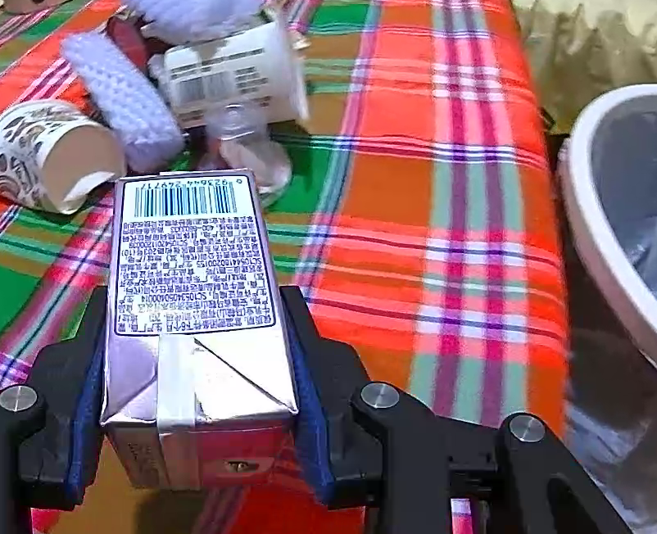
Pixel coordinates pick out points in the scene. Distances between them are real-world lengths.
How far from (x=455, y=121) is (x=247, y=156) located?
0.391 feet

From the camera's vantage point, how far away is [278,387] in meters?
0.092

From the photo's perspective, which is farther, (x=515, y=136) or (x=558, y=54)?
(x=558, y=54)

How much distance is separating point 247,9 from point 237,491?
20.1 centimetres

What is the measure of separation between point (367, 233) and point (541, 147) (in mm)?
117

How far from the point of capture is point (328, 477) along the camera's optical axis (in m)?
0.072

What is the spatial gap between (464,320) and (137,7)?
230 millimetres

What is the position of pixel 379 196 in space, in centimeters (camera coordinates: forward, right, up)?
(23.0, 2.4, 3.1)

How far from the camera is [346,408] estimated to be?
84mm

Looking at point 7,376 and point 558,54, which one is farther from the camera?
point 558,54

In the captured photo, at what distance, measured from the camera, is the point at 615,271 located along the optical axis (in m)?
0.190

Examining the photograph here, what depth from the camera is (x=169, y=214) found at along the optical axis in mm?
114

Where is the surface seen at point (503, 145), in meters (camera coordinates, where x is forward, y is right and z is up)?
(0.248, 0.093, 0.058)

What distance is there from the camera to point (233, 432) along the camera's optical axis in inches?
3.47

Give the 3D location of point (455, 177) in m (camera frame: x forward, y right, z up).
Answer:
(0.237, 0.063, 0.040)

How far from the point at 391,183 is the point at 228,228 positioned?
0.442ft

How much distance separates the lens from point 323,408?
0.274ft

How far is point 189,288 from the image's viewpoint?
0.102 m

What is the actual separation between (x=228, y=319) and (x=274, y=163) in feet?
0.480

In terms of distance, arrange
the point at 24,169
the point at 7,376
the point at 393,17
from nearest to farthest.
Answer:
the point at 7,376
the point at 24,169
the point at 393,17

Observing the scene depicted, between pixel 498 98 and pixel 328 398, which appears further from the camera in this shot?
pixel 498 98

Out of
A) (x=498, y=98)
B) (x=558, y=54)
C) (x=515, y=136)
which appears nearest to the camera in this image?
(x=515, y=136)

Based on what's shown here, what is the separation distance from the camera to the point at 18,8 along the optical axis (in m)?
0.437
